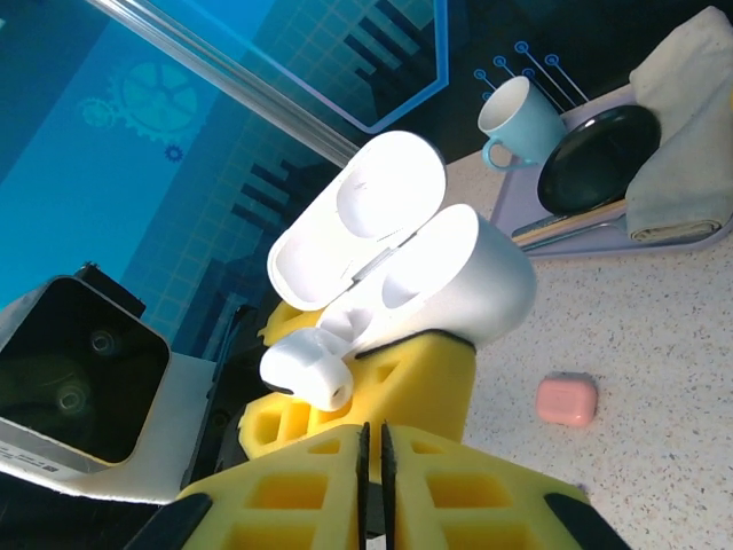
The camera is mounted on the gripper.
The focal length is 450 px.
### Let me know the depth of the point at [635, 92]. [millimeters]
517 mm from the camera.

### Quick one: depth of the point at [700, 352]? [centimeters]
Roughly 37.0 cm from the viewpoint.

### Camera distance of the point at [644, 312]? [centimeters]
Around 42.4 cm.

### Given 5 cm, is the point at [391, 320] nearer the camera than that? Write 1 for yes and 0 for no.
0

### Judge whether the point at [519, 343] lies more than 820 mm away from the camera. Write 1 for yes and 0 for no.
0

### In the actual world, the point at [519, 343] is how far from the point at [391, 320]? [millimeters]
Close to 469 mm.

